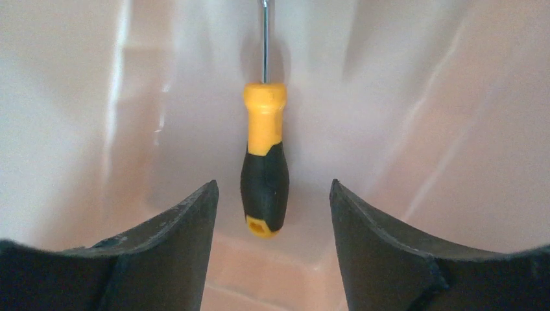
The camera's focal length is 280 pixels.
Q: Find a screwdriver. Give the pixel, then the depth in millimeters.
A: [264, 175], 175mm
